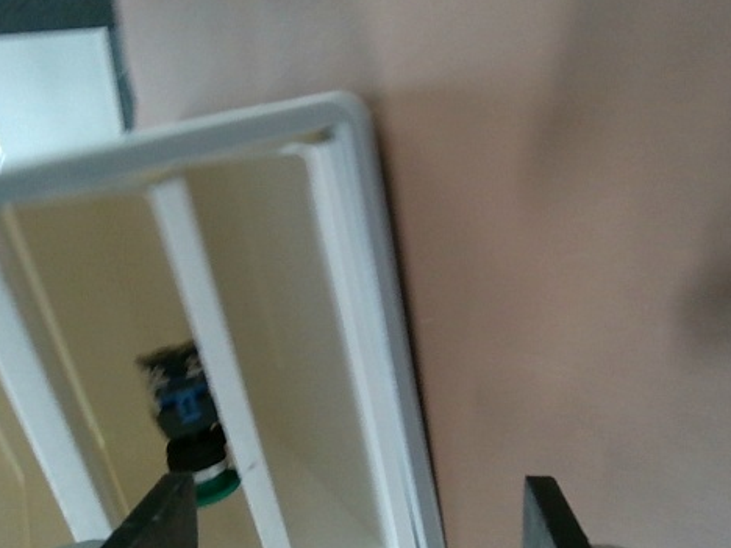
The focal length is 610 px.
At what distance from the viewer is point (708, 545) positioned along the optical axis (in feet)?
0.59

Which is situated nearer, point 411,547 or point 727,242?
point 727,242

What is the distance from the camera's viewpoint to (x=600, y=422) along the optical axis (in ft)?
0.67

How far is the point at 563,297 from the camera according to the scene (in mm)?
203

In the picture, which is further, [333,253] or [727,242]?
[333,253]

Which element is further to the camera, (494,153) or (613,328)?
(494,153)

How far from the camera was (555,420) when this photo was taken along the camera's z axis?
0.23 metres

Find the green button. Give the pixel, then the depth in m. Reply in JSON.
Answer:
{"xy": [192, 427], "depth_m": 0.298}

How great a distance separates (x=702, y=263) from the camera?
0.509ft

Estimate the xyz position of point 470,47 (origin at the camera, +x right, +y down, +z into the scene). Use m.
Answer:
(0.036, -0.077, 0.206)

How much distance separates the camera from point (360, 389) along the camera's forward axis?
300mm

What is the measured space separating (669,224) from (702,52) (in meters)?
0.04

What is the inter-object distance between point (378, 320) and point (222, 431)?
0.327 feet

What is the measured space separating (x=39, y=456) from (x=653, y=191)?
0.23 m

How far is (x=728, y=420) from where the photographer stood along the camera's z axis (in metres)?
0.16

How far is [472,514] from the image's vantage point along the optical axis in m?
0.30

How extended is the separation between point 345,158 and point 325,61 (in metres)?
0.06

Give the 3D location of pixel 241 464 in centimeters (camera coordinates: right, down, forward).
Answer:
(-5.4, 8.4, 26.7)
